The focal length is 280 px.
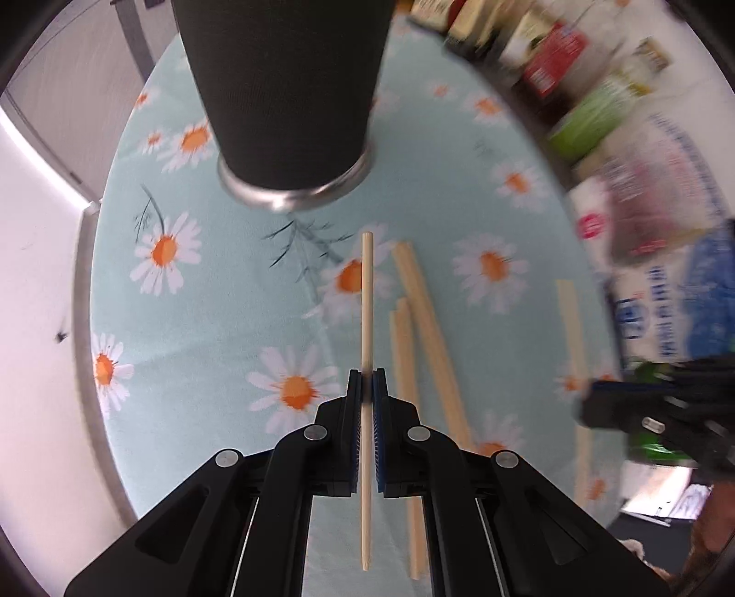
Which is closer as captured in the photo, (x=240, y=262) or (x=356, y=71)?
(x=356, y=71)

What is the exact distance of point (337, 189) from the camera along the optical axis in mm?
180

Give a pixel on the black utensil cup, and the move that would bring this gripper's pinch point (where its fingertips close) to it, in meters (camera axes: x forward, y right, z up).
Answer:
[279,87], offset (-0.041, -0.038, 0.129)

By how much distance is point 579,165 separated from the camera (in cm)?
22.6

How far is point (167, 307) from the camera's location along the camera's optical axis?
0.15 meters

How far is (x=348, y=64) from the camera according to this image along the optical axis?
0.09 m

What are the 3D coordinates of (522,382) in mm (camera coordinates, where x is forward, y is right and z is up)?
(174, 107, -53)

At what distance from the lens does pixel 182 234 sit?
0.16m

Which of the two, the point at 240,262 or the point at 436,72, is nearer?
the point at 240,262

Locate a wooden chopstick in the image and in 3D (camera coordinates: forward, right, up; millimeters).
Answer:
[365,299], at (132, -2, 4)

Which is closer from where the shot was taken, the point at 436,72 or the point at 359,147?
the point at 359,147

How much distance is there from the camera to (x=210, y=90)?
0.09m

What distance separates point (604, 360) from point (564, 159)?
0.23 metres

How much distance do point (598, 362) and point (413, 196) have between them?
214 mm

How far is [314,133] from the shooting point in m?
0.13

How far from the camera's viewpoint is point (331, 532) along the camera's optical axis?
0.14 metres

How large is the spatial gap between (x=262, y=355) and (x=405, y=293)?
3.69 inches

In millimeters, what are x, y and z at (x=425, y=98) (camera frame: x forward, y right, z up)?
(224, 56, 210)

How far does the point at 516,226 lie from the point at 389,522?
0.773ft
